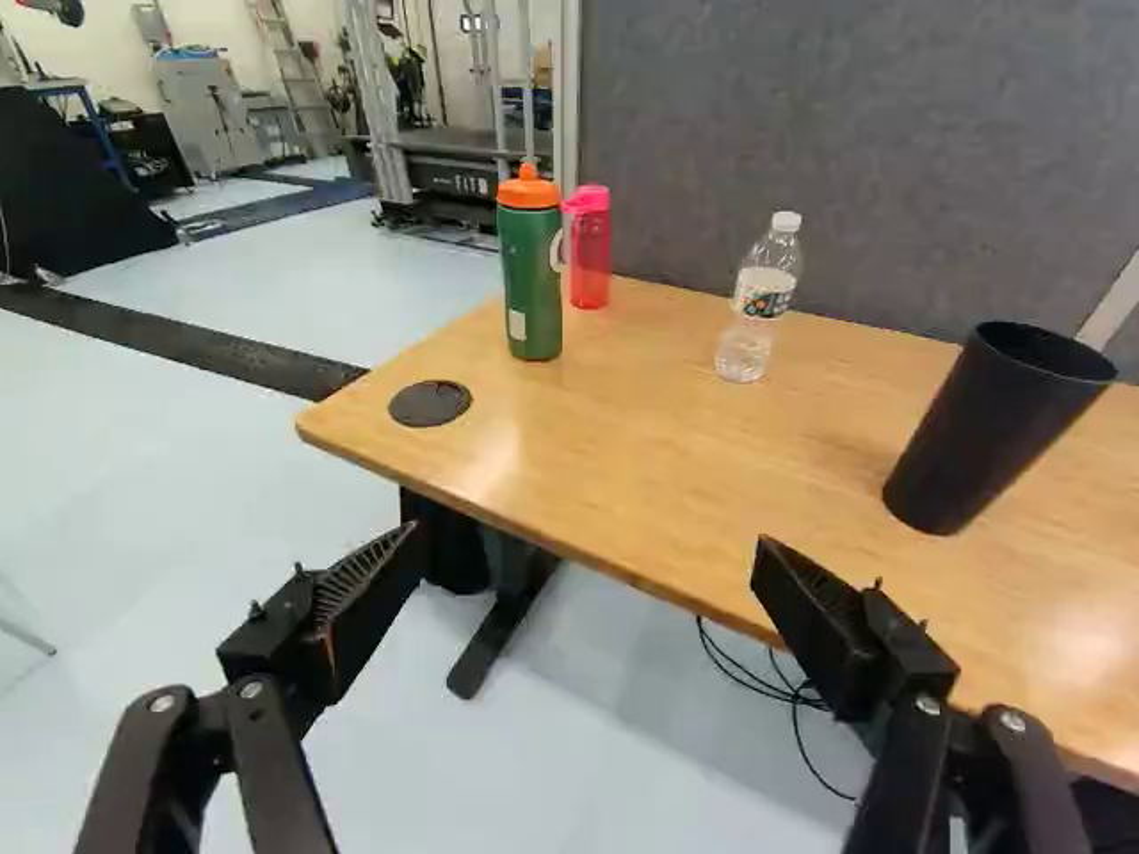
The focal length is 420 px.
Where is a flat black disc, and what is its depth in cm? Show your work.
Position in the image: (428, 404)
Edge pixels: (388, 410), (470, 396)
Apparent size = √((470 - 388)² + (410 - 396)²) = 83 px
Actual size ≈ 9.4 cm
Distance from the camera = focal length × actual size / apparent size = 420 × 9.4 / 83 = 47.6 cm
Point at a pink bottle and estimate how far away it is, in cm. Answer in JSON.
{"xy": [591, 255], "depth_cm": 65.4}
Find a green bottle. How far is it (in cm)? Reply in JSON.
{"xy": [534, 285], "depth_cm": 50.3}
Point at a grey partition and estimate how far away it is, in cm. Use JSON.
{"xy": [819, 153], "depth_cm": 61.7}
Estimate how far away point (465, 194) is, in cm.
286.1
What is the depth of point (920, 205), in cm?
60.0
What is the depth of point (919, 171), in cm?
58.1
